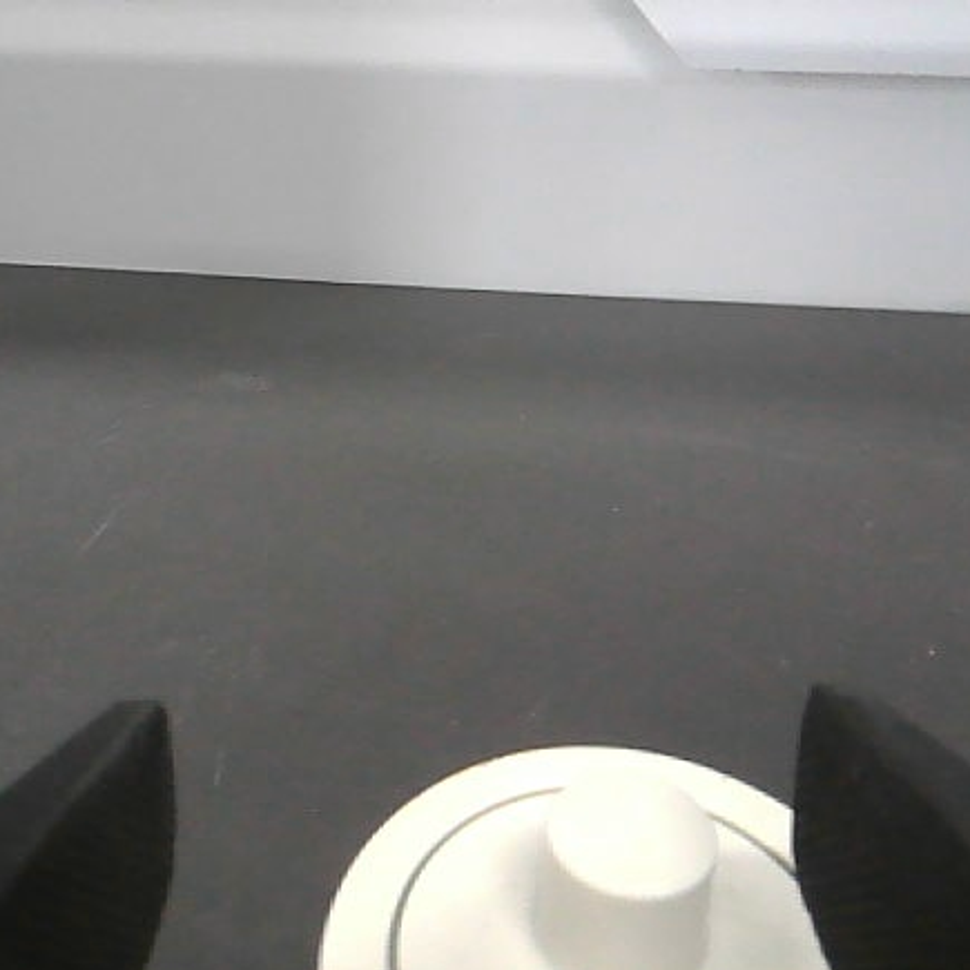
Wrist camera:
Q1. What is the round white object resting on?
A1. It is resting on a dark grey surface.

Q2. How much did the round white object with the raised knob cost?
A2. I can't tell its price from the photo.

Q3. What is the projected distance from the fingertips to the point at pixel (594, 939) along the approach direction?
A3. 0.9 cm

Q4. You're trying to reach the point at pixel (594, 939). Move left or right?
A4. right

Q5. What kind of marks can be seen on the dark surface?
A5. Faint light scratches and specks

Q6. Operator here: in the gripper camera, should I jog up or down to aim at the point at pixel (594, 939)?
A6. down

